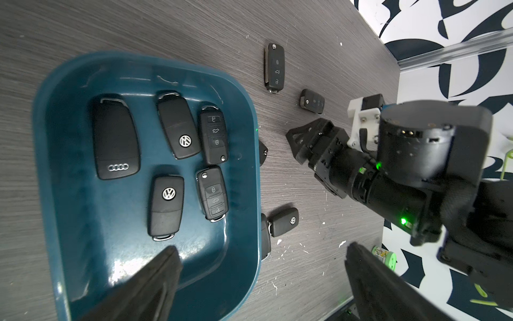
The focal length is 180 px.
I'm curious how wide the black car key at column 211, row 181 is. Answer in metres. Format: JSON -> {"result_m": 0.031}
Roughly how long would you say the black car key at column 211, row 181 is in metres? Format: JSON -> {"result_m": 0.067}
